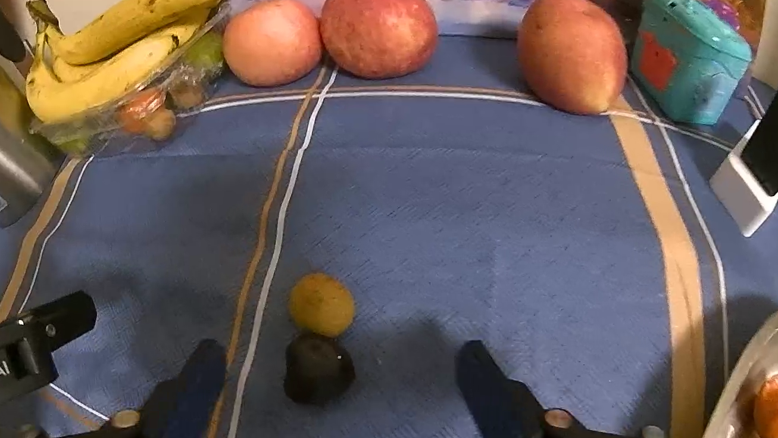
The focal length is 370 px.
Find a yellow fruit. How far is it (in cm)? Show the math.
Position in the image: (321, 306)
Endpoints: (290, 293), (354, 315)
Size in pixels = √((354 − 290)² + (315 − 293)²) = 68 px
Physical size ≈ 2.6 cm
Distance from the camera = focal length × physical size ÷ size in pixels = 370 × 2.6 ÷ 68 = 14.1 cm
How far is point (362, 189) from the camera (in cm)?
18.1
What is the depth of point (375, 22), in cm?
18.8
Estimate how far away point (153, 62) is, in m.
0.206
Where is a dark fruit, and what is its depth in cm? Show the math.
Position in the image: (321, 373)
Endpoints: (286, 366), (354, 371)
Size in pixels = √((354 − 286)² + (371 − 366)²) = 68 px
Physical size ≈ 2.5 cm
Distance from the camera = focal length × physical size ÷ size in pixels = 370 × 2.5 ÷ 68 = 13.6 cm
